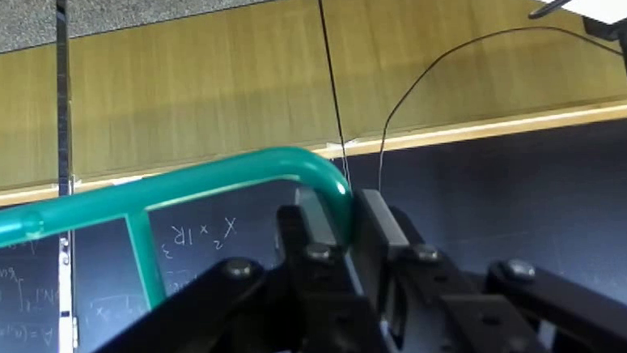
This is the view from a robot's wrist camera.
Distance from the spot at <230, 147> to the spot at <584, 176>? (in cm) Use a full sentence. Going straight from the spot at <584, 176> to the spot at <230, 147> covers 122 cm.
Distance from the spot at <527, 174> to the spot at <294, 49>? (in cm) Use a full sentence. Going straight from the spot at <294, 49> to the spot at <527, 174> covers 94 cm.
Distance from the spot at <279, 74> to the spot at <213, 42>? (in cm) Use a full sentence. Going straight from the spot at <213, 42> to the spot at <279, 74> covers 31 cm.
